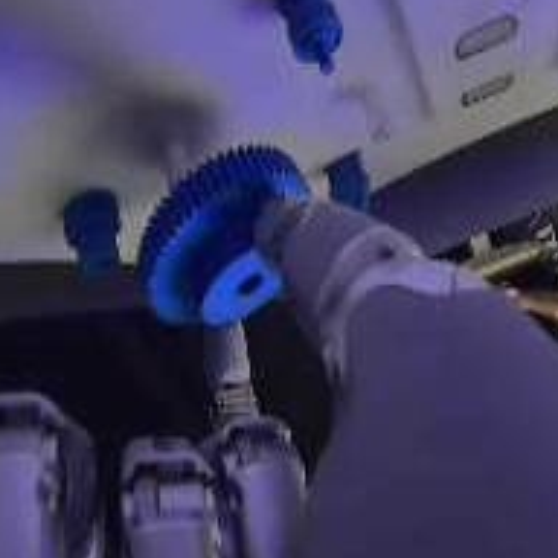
Question: depth of the spot at column 97, row 10
Give it in cm. Answer in a sentence.
Answer: The spot at column 97, row 10 sits 8.2 centimeters from the camera.

Question: Tell which is farther away: the spot at column 47, row 222 or the spot at column 385, row 196. Answer in a sentence.
Answer: Of the spot at column 47, row 222 and the spot at column 385, row 196, the more remote from the camera is the spot at column 385, row 196.

Question: How much distance separates the camera from the spot at column 393, row 106 in cm? Answer in a sentence.
Answer: The camera is separated from the spot at column 393, row 106 by 16.5 centimeters.

